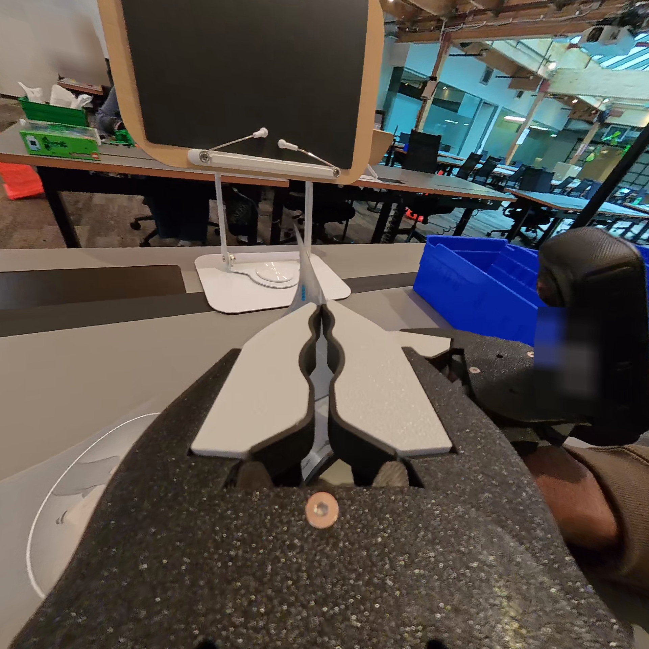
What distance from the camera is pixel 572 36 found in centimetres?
446.0

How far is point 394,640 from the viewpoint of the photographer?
1.44 inches

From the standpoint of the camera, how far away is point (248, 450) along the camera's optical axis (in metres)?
0.06

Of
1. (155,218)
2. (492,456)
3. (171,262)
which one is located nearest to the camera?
(492,456)

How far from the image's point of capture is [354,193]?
1.91 metres

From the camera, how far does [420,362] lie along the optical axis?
8.9 cm

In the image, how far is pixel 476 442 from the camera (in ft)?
0.21

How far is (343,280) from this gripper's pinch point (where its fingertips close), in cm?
36.3

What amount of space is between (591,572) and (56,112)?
211.3cm

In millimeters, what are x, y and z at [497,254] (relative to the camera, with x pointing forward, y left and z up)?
(554, -351, 142)

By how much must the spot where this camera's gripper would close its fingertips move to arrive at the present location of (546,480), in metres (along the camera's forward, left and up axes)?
(0.020, -0.135, -0.103)

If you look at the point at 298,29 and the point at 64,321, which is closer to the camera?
the point at 64,321

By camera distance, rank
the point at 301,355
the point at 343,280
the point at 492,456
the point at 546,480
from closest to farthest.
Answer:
the point at 492,456 → the point at 301,355 → the point at 546,480 → the point at 343,280

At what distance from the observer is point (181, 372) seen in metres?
0.28

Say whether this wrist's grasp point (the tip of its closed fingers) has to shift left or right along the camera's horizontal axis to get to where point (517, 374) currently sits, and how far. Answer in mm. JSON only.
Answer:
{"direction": "right", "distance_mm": 118}

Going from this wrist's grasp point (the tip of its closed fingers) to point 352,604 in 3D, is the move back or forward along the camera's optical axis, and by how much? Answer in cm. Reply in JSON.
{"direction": "back", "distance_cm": 10.5}

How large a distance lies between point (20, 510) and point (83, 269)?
31.0 cm

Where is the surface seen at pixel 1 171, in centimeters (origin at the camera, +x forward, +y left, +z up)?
(215.9, 256.3, 121.0)

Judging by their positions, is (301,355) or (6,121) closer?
(301,355)

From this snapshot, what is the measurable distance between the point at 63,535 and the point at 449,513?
0.760 feet

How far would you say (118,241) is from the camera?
6.689 ft

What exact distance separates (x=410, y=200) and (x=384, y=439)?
7.713 feet

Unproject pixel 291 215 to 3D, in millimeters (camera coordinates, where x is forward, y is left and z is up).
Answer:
(2554, 306, 1026)

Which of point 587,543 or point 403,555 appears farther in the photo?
point 587,543

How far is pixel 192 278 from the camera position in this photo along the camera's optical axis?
406mm

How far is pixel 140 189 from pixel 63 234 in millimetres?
549

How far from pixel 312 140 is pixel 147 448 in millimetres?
447
